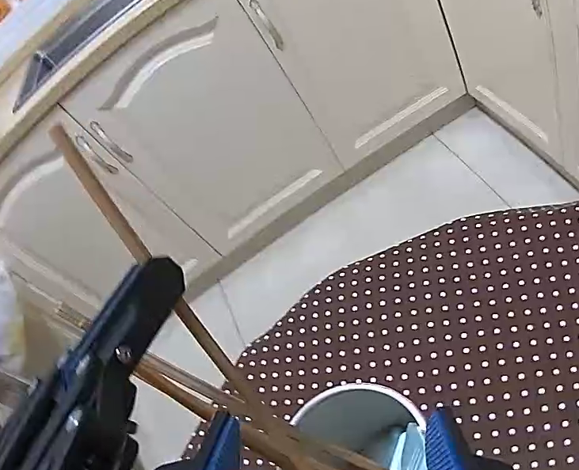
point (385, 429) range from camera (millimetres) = 247
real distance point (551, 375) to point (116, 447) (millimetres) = 280
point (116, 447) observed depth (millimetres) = 108
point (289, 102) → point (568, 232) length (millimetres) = 910
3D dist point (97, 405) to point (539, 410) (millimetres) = 273
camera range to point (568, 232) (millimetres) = 333
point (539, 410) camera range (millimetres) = 271
